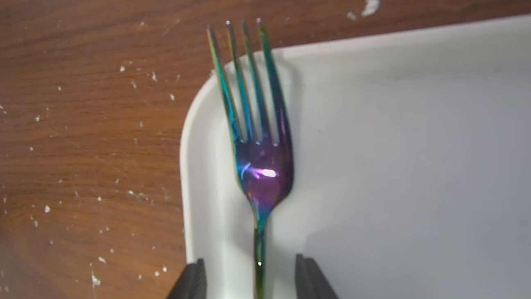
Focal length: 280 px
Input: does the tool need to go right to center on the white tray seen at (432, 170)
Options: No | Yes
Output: Yes
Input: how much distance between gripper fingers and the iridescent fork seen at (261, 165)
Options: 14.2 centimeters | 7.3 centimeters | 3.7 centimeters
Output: 3.7 centimeters
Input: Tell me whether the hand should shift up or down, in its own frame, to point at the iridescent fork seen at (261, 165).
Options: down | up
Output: up
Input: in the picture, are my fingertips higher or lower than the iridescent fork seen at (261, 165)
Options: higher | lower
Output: lower
